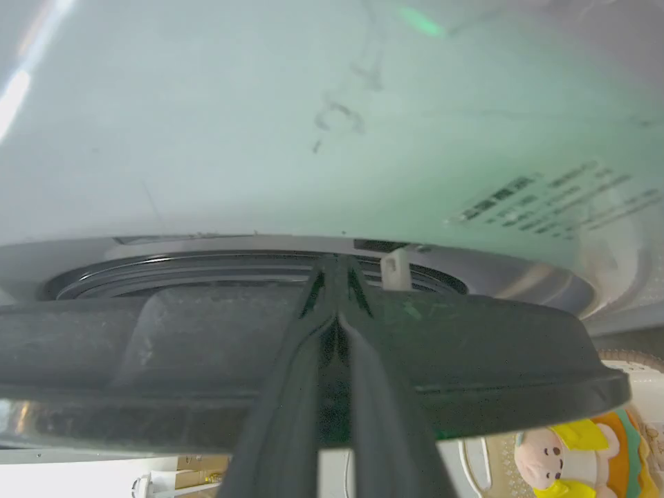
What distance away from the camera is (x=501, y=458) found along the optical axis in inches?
18.91

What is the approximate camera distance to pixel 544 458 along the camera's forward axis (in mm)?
391

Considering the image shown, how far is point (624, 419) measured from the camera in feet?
1.32

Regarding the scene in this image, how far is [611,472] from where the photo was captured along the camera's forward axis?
0.38 metres

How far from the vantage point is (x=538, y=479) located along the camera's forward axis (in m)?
0.39

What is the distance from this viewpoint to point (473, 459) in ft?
1.56
